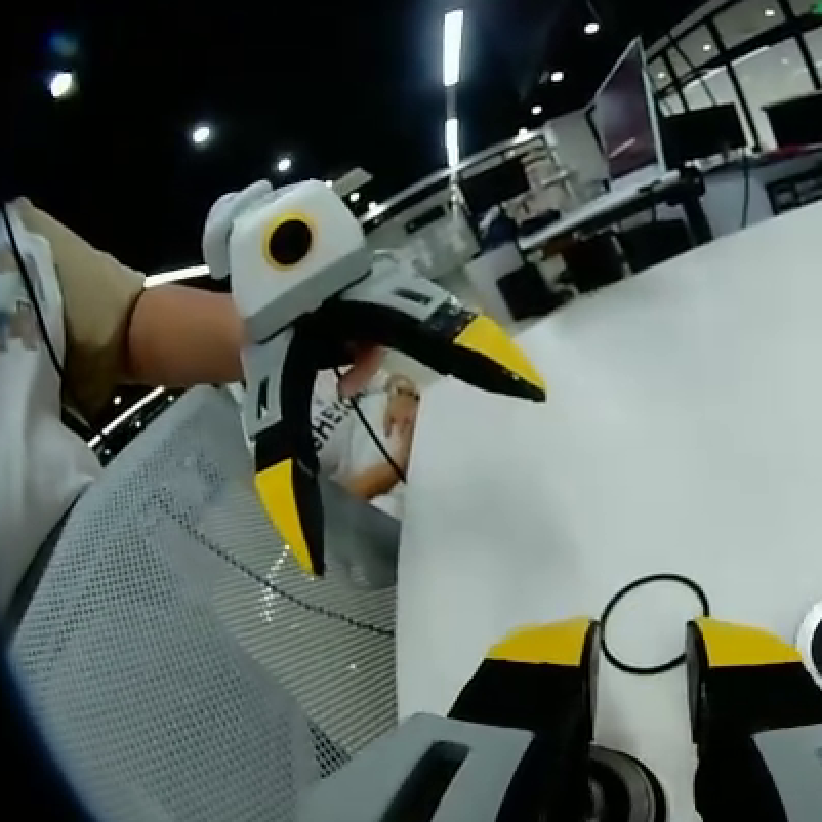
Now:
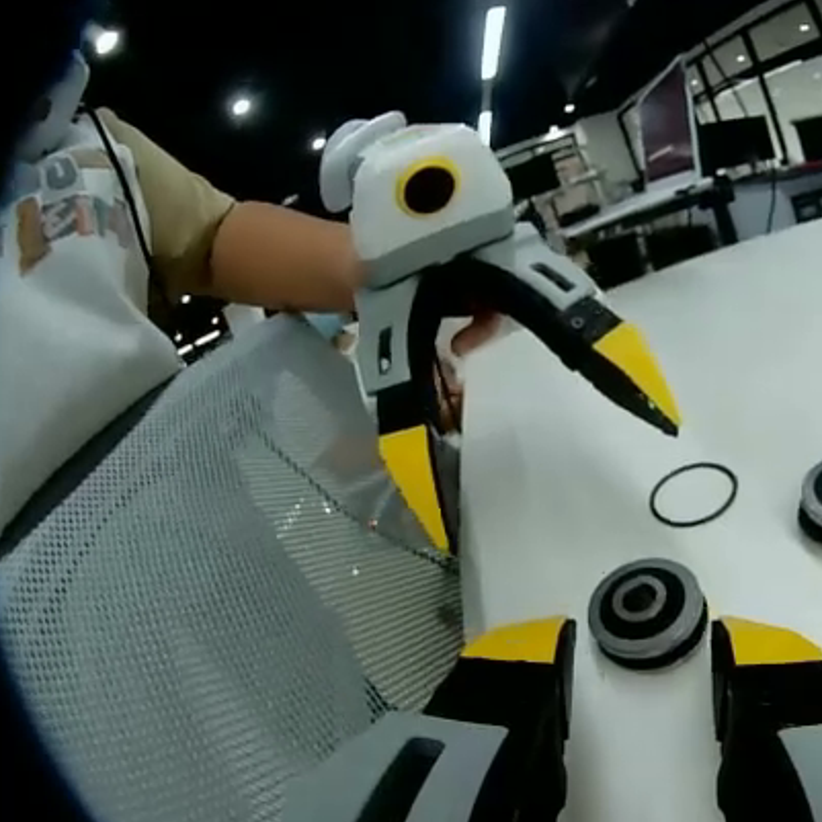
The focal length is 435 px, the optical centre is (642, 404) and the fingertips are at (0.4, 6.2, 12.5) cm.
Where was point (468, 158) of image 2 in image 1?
[321, 208]
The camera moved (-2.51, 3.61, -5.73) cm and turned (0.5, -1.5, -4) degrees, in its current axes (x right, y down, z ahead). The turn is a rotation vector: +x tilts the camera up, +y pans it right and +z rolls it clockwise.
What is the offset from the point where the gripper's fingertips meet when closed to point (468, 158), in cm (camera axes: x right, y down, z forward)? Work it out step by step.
In image 1: (321, 208)
Lens distortion: too large to triangulate
Depth by eye ~ 15.1 cm
Right of the camera ~ -7.3 cm
Down from the camera ~ -10.3 cm
From the fingertips = (right, down, depth) - fingertips = (-7.3, -10.3, 15.1) - (0.4, 6.2, 12.5) = (-7.7, -16.5, 2.6) cm
Between the fingers? no
